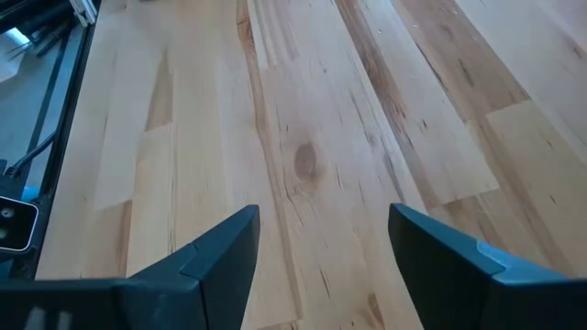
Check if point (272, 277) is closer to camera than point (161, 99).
yes
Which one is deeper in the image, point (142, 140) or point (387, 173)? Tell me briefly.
I think point (142, 140).
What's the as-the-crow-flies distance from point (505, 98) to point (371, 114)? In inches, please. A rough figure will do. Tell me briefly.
Approximately 3 inches.
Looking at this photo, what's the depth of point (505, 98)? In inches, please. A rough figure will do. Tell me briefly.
Point (505, 98) sits about 8 inches away.
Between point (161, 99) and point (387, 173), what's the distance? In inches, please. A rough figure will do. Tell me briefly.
Around 9 inches, point to point.
